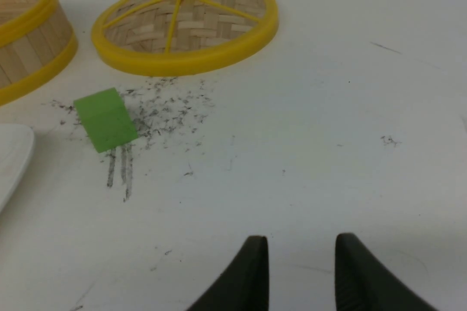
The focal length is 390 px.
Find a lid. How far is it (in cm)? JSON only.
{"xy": [185, 39], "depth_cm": 41.1}
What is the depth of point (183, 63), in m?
0.396
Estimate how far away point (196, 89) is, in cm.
38.4
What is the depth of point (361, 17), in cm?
47.1
